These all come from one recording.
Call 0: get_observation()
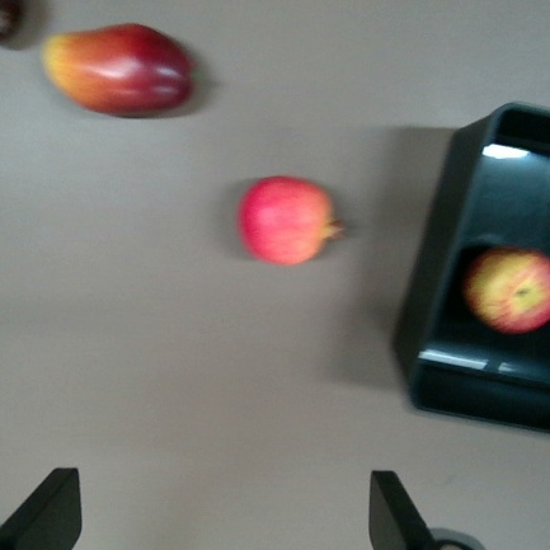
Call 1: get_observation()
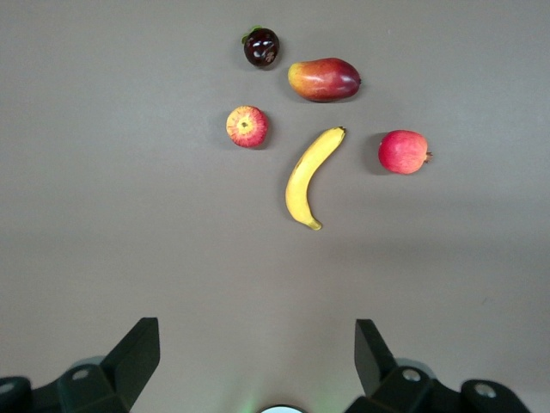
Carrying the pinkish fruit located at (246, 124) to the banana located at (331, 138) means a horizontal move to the right in the frame.
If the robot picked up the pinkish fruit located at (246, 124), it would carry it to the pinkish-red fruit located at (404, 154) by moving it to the right in the frame.
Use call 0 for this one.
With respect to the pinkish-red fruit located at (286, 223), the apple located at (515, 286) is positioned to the right in the frame.
